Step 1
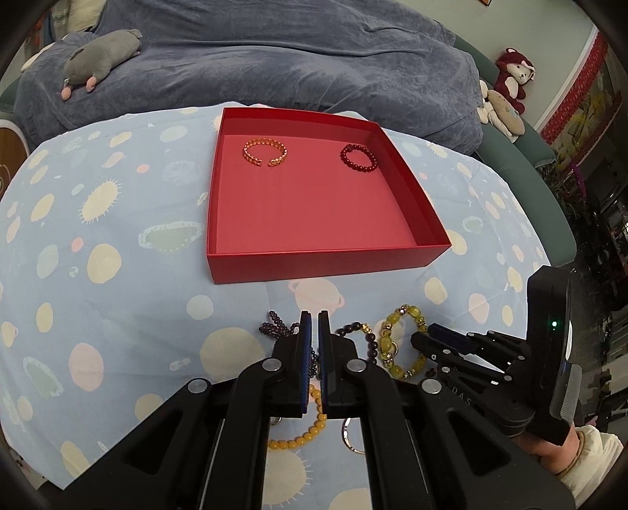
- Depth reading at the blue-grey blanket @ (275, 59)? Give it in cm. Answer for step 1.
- roughly 66.2 centimeters
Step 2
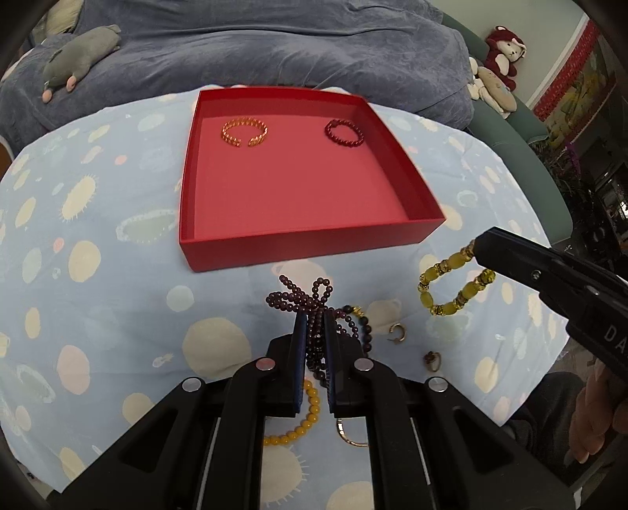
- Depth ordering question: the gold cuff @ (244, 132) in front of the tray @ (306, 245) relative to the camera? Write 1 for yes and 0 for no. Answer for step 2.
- 0
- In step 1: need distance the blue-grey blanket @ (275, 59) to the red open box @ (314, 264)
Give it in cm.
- roughly 86.9 centimeters
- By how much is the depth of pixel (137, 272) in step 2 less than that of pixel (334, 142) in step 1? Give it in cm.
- 18.8 centimeters
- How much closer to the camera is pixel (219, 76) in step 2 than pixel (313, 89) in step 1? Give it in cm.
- 12.6 centimeters
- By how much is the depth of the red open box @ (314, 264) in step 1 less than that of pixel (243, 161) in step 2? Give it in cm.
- 5.0 centimeters
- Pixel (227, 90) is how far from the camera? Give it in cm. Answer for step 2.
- roughly 25.1 centimeters
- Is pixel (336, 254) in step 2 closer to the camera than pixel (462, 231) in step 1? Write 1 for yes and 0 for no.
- 1
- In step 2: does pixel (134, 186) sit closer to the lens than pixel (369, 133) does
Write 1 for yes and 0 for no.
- 1
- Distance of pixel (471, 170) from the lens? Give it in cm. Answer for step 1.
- roughly 47.9 centimeters
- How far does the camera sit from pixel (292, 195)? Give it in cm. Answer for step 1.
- roughly 27.6 centimeters
